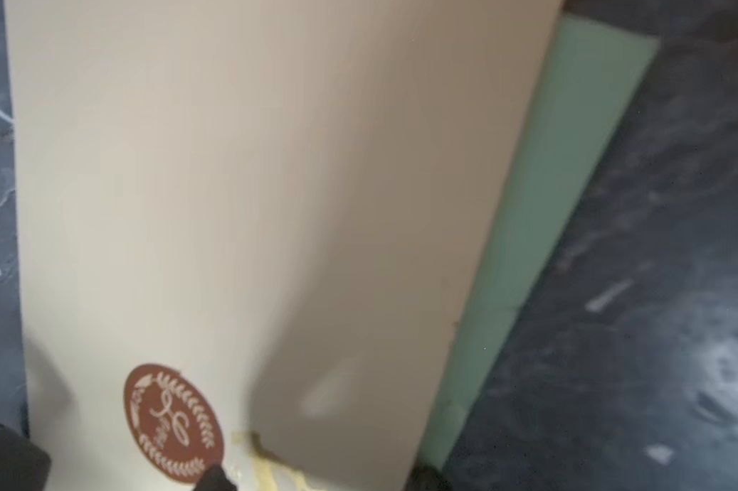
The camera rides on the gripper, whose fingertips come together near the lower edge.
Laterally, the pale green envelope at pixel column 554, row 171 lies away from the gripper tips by 0.03 m to the right.
